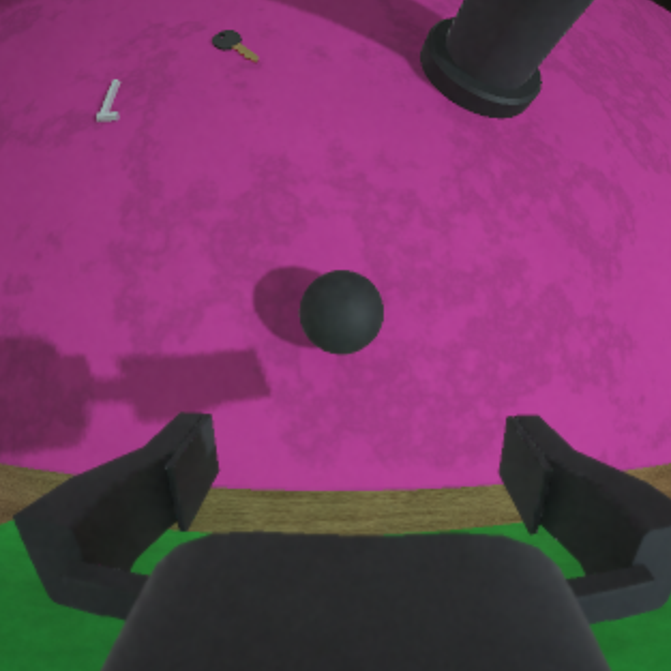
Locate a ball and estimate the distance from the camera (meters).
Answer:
(341, 311), 0.190 meters

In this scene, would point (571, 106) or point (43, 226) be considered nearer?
point (43, 226)

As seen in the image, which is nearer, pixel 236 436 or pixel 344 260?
pixel 236 436

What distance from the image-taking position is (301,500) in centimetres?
96.4

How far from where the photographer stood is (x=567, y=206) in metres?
0.265

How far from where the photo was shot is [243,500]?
0.946 m

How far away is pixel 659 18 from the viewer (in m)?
0.360

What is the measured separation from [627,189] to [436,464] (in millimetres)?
255

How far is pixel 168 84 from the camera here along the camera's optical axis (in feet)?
0.797

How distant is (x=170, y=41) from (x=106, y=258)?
16.5cm

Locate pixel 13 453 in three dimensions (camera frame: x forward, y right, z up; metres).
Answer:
(0.192, -0.175, -0.062)

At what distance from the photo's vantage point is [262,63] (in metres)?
0.254

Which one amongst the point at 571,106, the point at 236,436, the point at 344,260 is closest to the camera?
the point at 236,436

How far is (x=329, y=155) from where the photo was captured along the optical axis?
0.810 feet

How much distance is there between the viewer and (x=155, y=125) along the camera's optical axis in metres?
0.237

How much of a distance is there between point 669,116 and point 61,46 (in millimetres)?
534

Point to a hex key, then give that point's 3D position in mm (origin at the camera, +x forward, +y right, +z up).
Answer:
(108, 106), at (230, -144, 144)

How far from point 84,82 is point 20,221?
0.107 metres

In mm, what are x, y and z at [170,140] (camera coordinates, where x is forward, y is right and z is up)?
(236, -99, 116)
